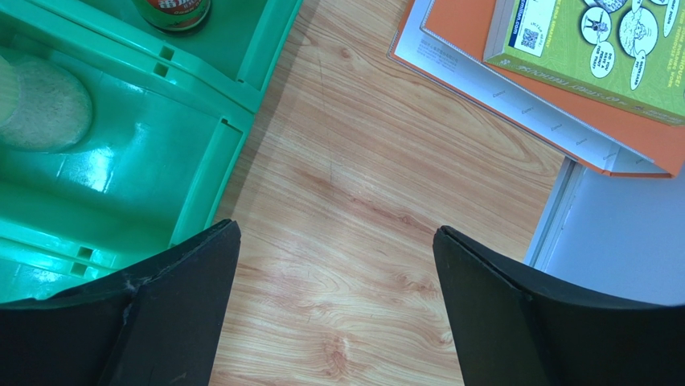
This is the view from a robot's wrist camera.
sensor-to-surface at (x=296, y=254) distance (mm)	305
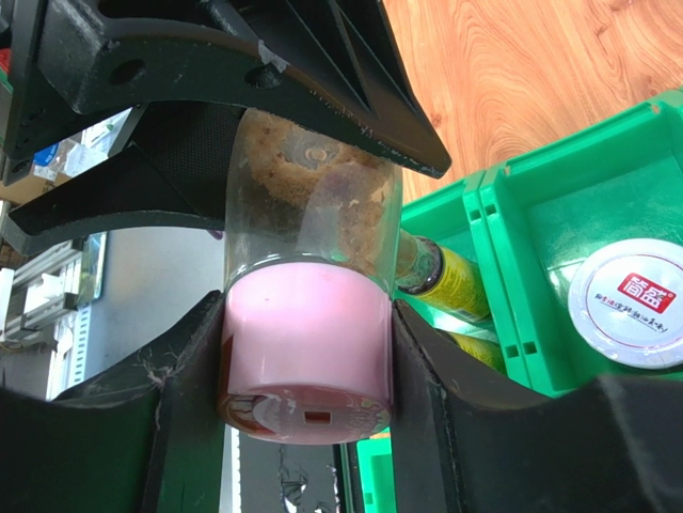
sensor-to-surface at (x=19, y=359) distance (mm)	872
